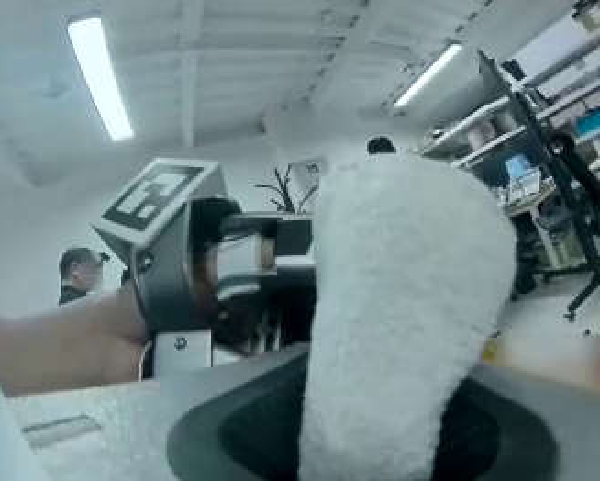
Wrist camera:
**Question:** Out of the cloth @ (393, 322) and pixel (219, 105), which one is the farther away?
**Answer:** pixel (219, 105)

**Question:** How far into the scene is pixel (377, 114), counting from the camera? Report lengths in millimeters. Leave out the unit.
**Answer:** 3858

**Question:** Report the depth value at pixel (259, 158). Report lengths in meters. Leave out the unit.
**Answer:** 3.25

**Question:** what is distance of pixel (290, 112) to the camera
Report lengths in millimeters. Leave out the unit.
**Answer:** 3400

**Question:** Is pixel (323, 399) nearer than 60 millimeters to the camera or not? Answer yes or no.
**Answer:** no

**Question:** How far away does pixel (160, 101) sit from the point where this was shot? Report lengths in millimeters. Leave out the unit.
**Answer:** 2448

